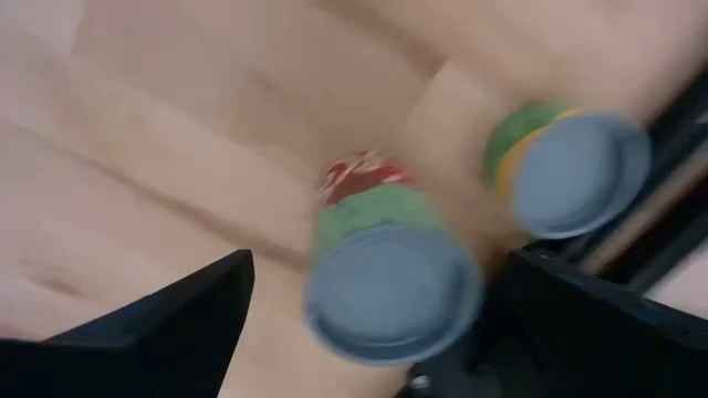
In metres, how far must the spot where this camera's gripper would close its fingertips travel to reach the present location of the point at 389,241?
0.027

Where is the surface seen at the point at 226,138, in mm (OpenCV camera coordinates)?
(-67, -33, 192)

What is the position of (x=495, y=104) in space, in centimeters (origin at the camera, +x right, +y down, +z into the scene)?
(7.8, -5.3, 19.8)

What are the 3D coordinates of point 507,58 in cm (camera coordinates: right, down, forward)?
(8.1, -7.5, 18.8)

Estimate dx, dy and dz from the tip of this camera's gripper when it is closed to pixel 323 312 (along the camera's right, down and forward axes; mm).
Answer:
(-22, 26, 37)

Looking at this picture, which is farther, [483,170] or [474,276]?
[483,170]

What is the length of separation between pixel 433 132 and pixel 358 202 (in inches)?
2.97

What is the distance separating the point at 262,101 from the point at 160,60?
0.051m

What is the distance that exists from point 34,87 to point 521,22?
242 mm

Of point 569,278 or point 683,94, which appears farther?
point 683,94

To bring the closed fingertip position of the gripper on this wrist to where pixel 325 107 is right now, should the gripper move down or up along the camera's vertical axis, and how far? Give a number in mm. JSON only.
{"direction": "up", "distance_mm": 68}

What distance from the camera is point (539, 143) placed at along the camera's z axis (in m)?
0.178

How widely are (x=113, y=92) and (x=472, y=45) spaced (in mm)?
182

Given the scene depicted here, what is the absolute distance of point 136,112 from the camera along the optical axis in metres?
0.183

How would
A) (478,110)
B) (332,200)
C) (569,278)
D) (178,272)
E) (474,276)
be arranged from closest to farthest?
(569,278) → (474,276) → (332,200) → (478,110) → (178,272)

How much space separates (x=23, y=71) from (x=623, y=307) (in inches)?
9.72

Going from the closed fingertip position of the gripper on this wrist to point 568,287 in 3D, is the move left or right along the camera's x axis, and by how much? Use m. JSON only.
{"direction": "right", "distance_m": 0.039}

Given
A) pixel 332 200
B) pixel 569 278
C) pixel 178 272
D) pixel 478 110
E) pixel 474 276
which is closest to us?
pixel 569 278

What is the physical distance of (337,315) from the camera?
148 millimetres

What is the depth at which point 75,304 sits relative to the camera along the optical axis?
9.01 inches

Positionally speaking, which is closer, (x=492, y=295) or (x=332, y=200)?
(x=332, y=200)

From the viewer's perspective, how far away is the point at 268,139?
0.195 meters

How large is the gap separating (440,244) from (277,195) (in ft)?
0.350

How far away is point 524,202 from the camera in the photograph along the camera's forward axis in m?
0.191

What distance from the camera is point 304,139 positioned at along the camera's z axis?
0.645ft

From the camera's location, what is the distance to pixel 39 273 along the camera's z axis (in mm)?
218

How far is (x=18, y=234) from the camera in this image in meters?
0.206
